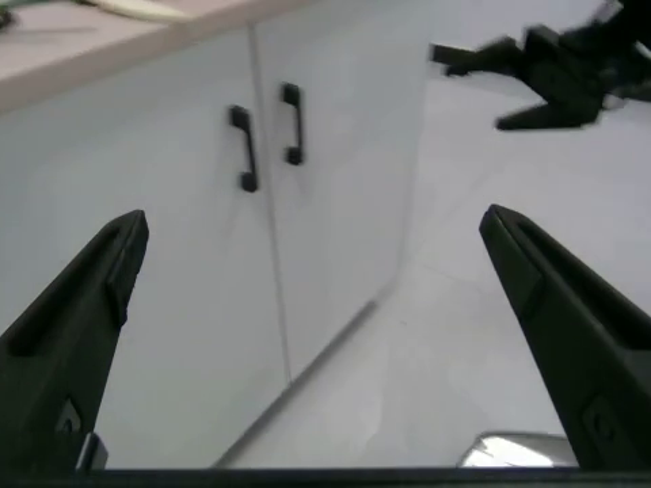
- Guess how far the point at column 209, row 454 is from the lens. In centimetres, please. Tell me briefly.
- Roughly 71.9 cm from the viewpoint.
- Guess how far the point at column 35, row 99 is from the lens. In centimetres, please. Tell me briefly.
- Roughly 31.2 cm from the viewpoint.
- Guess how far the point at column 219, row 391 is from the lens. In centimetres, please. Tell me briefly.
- Roughly 67.2 cm from the viewpoint.
